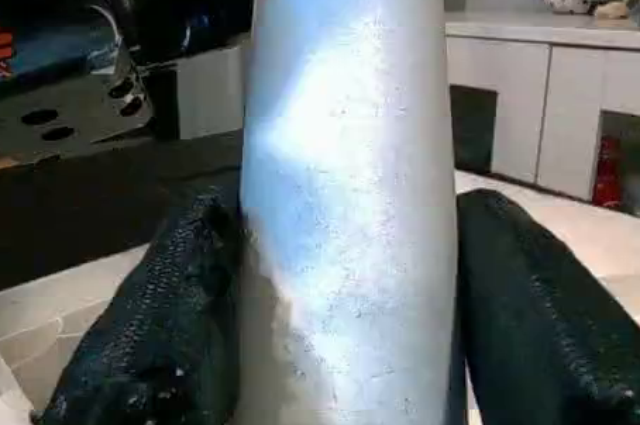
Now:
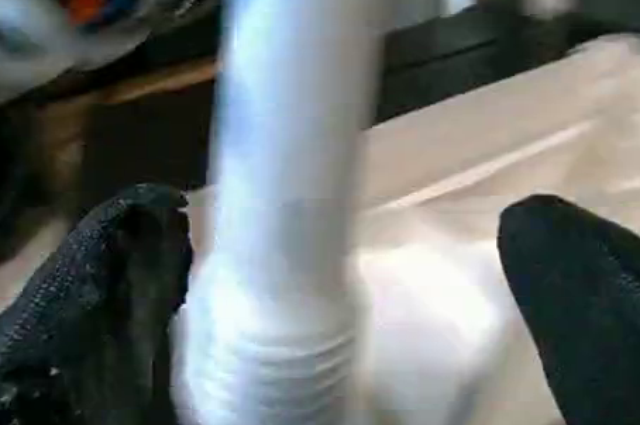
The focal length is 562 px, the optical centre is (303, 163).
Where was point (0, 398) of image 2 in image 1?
on the gripper
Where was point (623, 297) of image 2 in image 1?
on the gripper
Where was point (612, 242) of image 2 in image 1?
on the gripper
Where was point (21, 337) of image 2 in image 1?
on the gripper
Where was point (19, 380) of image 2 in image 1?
on the gripper
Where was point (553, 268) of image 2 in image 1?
on the gripper
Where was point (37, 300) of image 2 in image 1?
on the gripper
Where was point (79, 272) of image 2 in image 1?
on the gripper
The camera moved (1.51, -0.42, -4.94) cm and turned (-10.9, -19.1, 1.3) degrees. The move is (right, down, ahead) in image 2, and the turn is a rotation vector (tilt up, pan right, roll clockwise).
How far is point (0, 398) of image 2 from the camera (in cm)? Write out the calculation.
Match in image 1: it moves with the camera, so can't triangulate
Depth ≈ 6.2 cm
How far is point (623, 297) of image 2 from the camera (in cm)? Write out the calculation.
Match in image 1: it moves with the camera, so can't triangulate
Depth ≈ 7.0 cm
